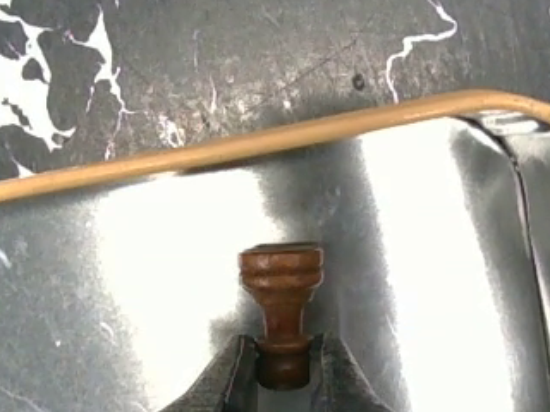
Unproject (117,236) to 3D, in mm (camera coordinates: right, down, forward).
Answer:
(-33, 7, 162)

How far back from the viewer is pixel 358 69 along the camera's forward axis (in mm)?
159

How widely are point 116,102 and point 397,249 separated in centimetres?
6.8

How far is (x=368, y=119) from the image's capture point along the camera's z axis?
0.157m

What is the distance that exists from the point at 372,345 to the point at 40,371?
7.3 cm

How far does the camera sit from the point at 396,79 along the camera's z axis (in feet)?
0.521

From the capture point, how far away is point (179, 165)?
0.528 feet

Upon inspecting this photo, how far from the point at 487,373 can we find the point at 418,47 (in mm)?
72

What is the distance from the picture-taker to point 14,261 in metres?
0.164

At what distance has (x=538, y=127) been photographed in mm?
156

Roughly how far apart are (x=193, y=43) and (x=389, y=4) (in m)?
0.042

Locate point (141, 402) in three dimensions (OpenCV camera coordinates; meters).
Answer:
(-0.029, 0.044, 0.164)

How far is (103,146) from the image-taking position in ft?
0.535

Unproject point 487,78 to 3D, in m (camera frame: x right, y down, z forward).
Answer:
(0.045, -0.027, 0.158)

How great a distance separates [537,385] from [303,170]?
0.069 metres

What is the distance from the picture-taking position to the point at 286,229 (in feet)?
0.524

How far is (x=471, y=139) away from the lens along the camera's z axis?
155mm

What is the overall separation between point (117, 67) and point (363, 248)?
6.4 centimetres
